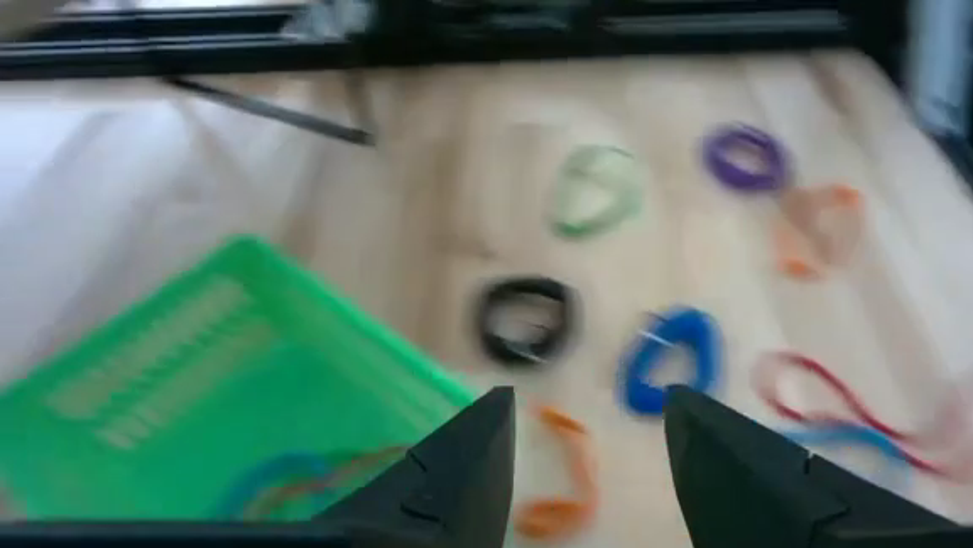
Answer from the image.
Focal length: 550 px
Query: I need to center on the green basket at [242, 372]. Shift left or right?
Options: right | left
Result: left
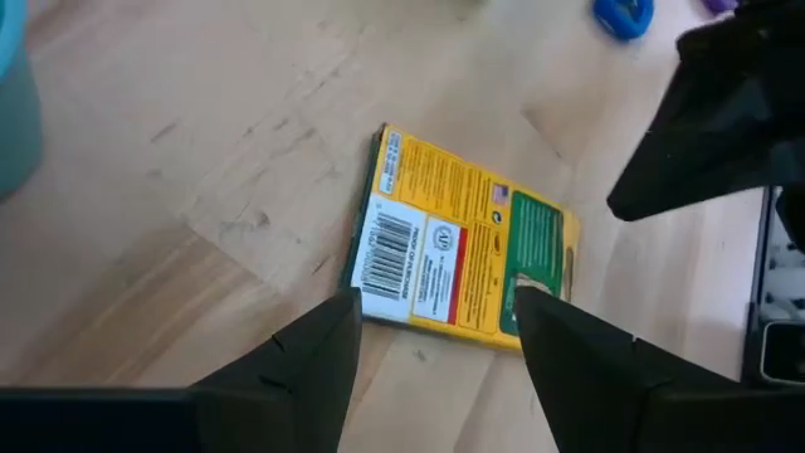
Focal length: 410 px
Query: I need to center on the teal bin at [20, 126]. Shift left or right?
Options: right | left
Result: left
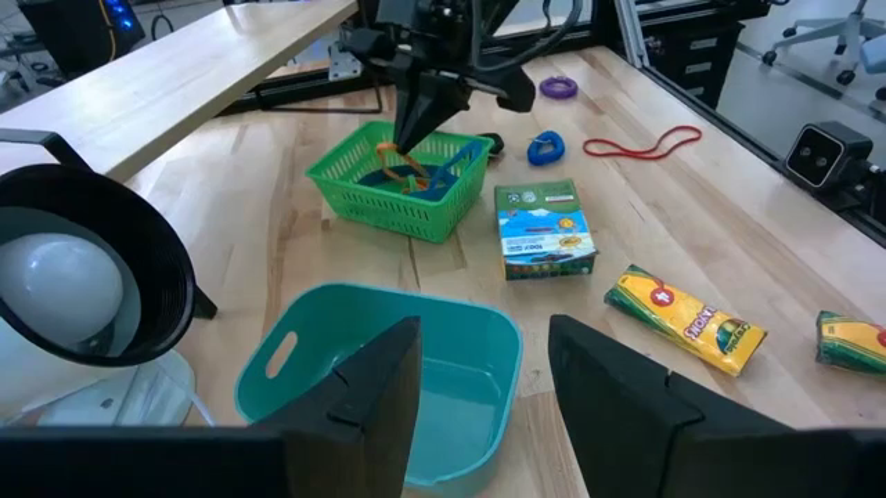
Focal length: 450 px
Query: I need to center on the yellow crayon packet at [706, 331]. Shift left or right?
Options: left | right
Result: right
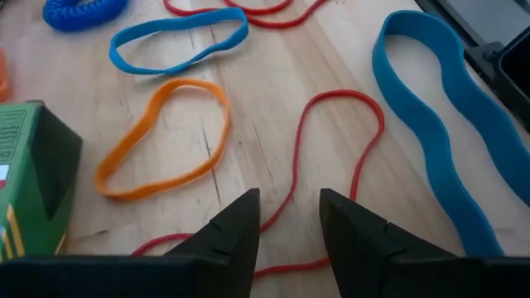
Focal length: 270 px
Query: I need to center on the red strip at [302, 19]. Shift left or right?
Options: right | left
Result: right
